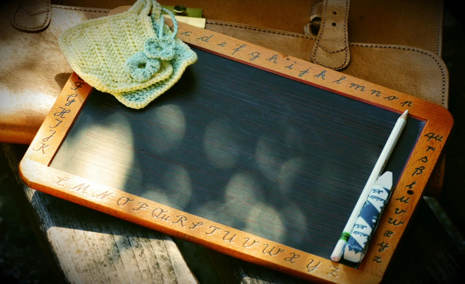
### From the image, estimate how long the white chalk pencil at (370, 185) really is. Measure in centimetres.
12.3

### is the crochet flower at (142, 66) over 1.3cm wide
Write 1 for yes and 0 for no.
1

